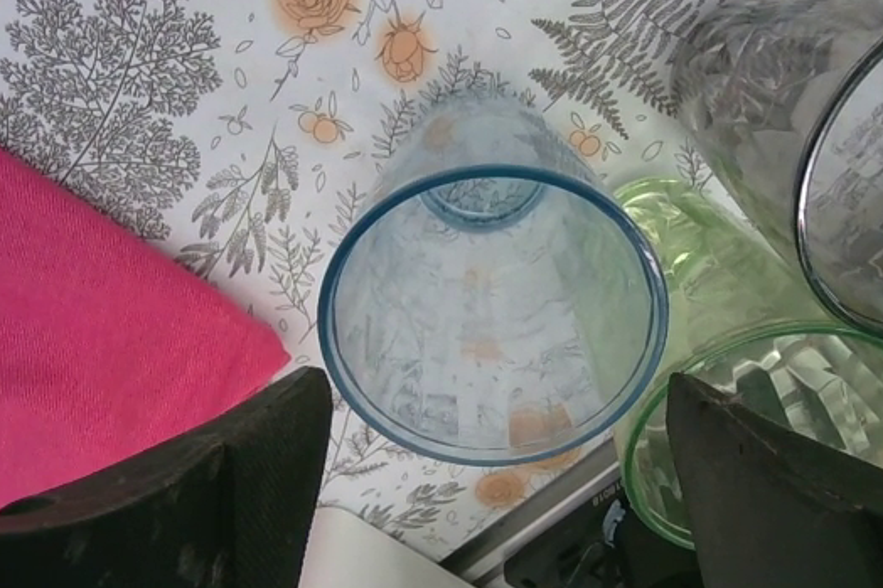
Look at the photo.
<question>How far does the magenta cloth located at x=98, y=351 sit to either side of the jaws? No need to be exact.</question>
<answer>It's 17 cm left.</answer>
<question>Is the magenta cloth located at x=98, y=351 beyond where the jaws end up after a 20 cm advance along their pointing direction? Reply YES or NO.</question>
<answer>NO</answer>
